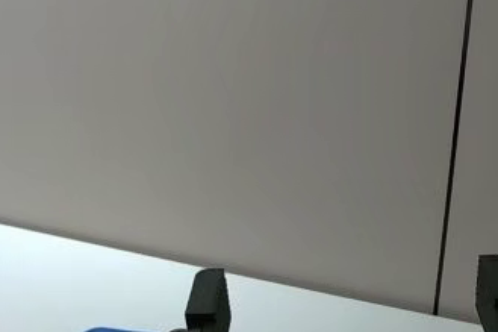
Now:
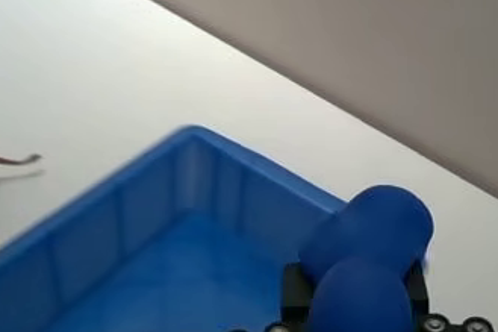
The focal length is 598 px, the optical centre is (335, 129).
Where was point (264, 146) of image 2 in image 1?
[161, 326]
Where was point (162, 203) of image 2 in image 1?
out of view
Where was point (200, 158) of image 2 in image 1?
out of view
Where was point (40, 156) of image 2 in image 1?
out of view
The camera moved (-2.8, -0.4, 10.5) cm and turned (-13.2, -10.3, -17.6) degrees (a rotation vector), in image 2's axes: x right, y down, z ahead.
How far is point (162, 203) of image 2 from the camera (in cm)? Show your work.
Match in image 1: out of view, so can't triangulate
Estimated depth ≈ 38.9 cm
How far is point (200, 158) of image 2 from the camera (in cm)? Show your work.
Match in image 1: out of view, so can't triangulate
Estimated depth ≈ 39.0 cm
